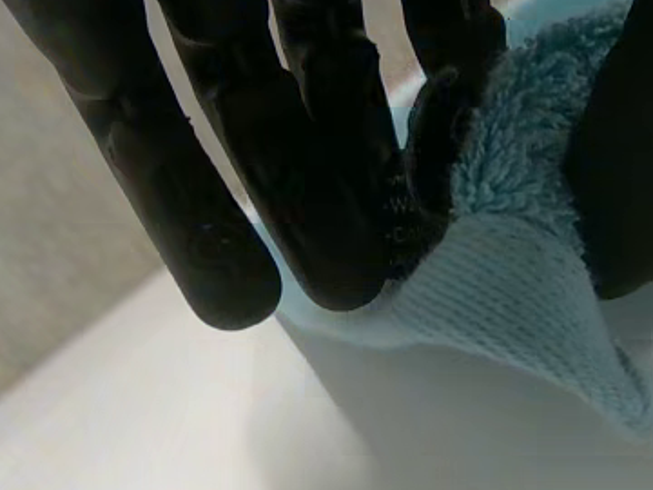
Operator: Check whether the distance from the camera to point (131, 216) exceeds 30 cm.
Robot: Yes.
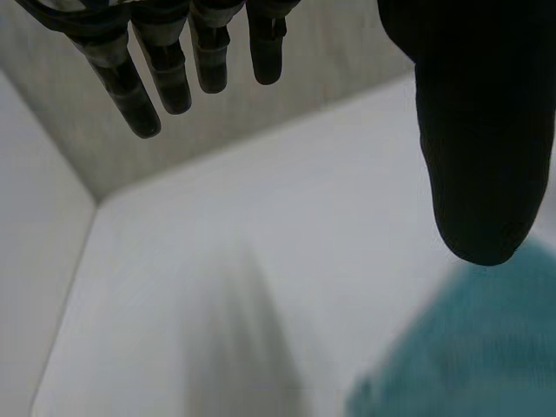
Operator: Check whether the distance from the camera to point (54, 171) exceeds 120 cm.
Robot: No.
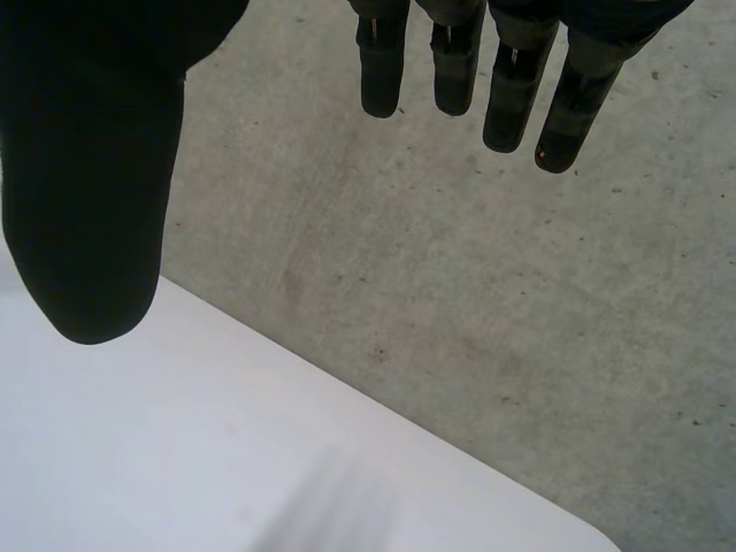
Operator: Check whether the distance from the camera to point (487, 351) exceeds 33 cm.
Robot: Yes.
